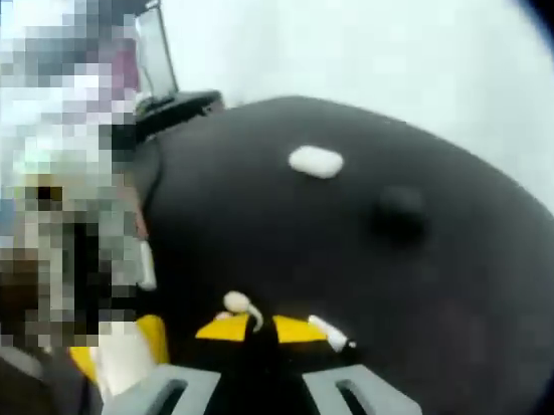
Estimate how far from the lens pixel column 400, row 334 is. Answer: Maybe 9.8 cm.
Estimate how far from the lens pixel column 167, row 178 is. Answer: Maybe 28.7 cm.
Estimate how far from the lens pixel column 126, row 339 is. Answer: Maybe 7.1 cm.
